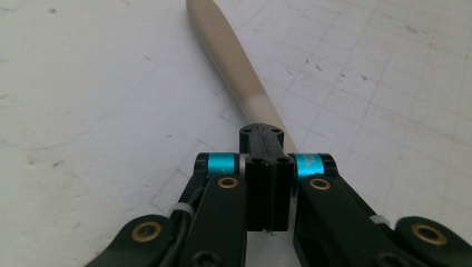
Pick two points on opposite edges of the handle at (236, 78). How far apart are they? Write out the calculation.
Real size ~ 1.9 cm
Edges: (225, 85), (253, 69)
Size in the image = sqrt((253 - 225)**2 + (85 - 69)**2) = 32 px
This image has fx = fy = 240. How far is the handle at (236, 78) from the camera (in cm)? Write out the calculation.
Distance = focal length * real size / size in the image = 240 * 1.9 / 32 = 14.2 cm
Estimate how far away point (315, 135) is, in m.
0.135
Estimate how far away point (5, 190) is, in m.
0.115
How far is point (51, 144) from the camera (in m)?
0.129
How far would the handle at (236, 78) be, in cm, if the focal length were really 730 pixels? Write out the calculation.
Distance = focal length * real size / size in the image = 730 * 1.9 / 32 = 43.3 cm
